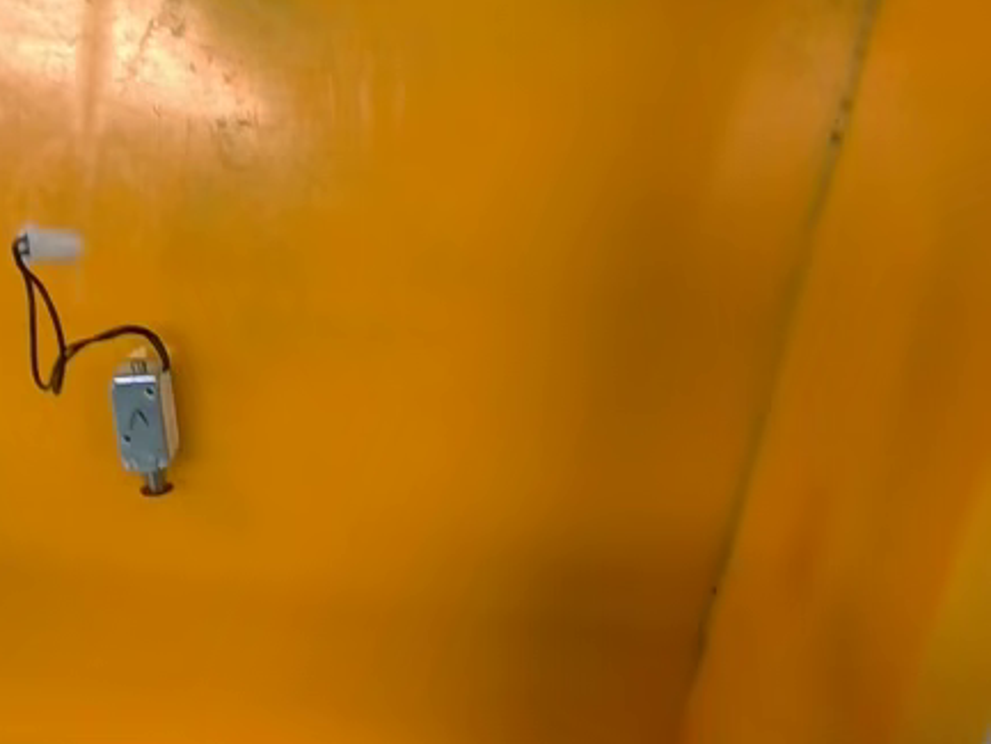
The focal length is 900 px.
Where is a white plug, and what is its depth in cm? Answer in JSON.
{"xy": [30, 241], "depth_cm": 18.4}
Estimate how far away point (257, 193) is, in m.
0.184
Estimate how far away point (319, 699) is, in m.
0.217
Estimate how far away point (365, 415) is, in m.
0.198
